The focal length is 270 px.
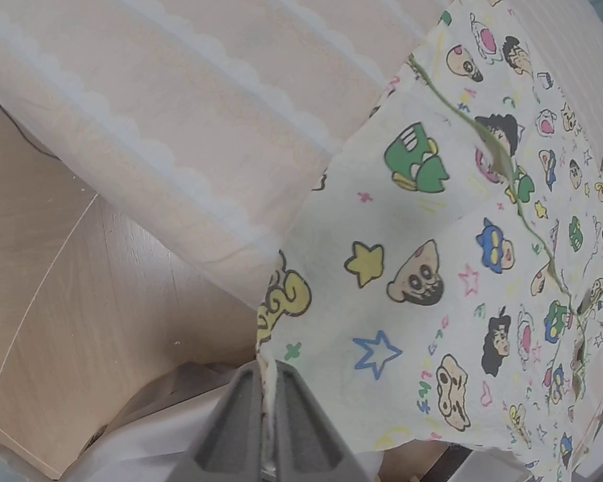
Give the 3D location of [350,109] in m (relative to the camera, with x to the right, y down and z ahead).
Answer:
(0.036, -0.091, 0.176)

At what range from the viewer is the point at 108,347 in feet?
1.622

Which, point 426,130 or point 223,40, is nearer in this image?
point 223,40

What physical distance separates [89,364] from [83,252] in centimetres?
26.6

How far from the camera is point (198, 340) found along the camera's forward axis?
55.7 cm

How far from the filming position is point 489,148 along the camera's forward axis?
19.6 cm

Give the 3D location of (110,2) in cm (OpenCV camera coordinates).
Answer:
(-13.2, -17.2, 12.0)

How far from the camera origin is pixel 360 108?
17.8 centimetres

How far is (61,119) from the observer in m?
0.131

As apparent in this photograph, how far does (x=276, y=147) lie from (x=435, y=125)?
117 millimetres

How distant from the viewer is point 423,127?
0.566 feet

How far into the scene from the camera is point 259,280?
17.8cm

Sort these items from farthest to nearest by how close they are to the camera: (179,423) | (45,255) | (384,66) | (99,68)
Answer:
(45,255) → (179,423) → (384,66) → (99,68)

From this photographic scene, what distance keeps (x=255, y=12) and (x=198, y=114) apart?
92 mm

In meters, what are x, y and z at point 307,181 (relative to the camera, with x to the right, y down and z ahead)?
(0.004, -0.038, 0.168)

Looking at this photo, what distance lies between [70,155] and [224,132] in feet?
0.405

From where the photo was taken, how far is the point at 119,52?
12.8 centimetres

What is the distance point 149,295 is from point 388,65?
0.581 meters

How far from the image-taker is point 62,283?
459 millimetres

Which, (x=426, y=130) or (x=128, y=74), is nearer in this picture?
(x=128, y=74)

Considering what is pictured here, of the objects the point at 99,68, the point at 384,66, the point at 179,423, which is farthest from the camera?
the point at 179,423

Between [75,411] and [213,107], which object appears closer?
[213,107]
